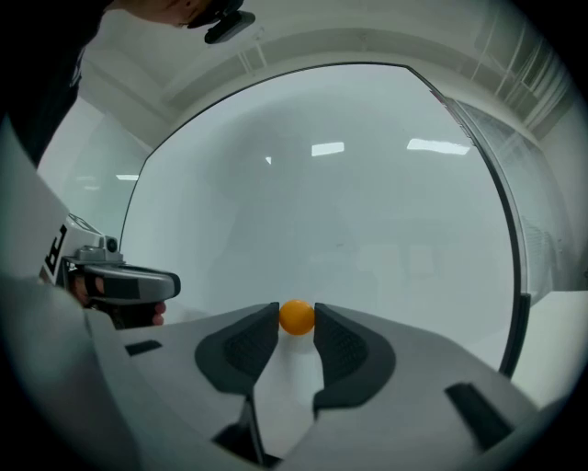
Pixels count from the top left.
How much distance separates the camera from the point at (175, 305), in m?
0.208 m

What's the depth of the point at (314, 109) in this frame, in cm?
20.2 cm

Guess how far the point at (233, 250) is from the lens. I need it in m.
0.186 m

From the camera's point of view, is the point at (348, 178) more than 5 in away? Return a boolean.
True

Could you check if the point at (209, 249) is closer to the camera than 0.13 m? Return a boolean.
False

